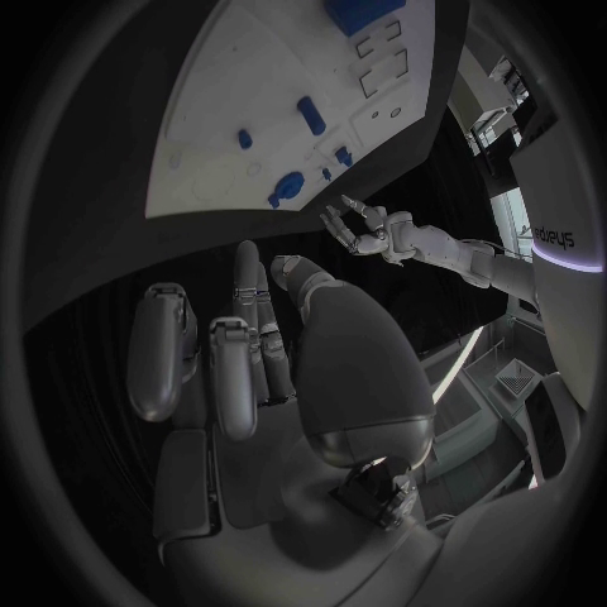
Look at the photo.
Which one is more distant from the lens: the spot at pixel (420, 287) or the spot at pixel (220, 172)?

The spot at pixel (420, 287).

Along the viewing direction, how far away is the spot at pixel (315, 154) in cm?

Its depth is about 25.7 cm.

In this picture, how far from the camera is the spot at pixel (435, 364) in cm?

Looks like 217.8 cm.

Estimate the camera's range to the spot at pixel (363, 123). (in cm)

Its depth is about 21.0 cm.

camera to the spot at pixel (195, 133) distance pls
(in cm)

Its depth is about 10.7 cm.

distance camera the spot at pixel (170, 245)
(in cm)

I'd estimate 25.7 cm.

Can you measure the spot at pixel (315, 154) to the spot at pixel (435, 364) in cm?

Straight line: 308.8 cm.

